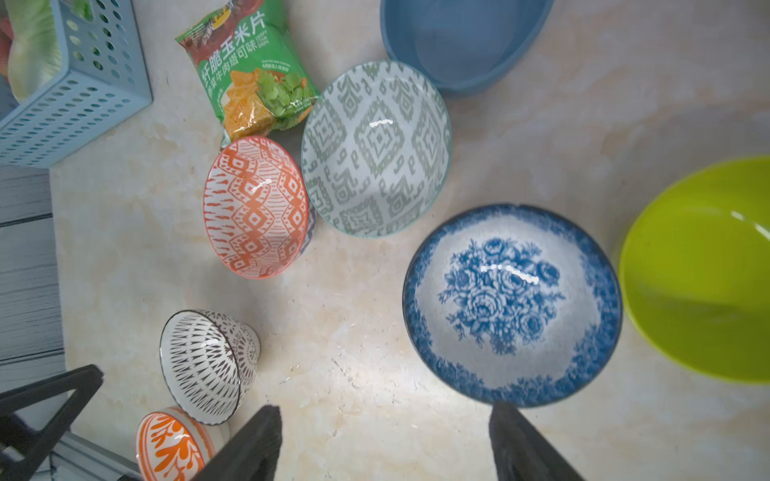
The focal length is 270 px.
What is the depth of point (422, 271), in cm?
18.4
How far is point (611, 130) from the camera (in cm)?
19.3
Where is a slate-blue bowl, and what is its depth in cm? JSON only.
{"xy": [461, 41], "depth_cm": 21.6}
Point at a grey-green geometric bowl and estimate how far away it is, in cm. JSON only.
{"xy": [378, 131], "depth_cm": 23.9}
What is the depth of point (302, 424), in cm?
31.1
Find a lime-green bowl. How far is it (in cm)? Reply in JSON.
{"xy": [696, 247], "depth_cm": 17.8}
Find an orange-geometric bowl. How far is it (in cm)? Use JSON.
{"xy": [255, 196], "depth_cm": 28.4}
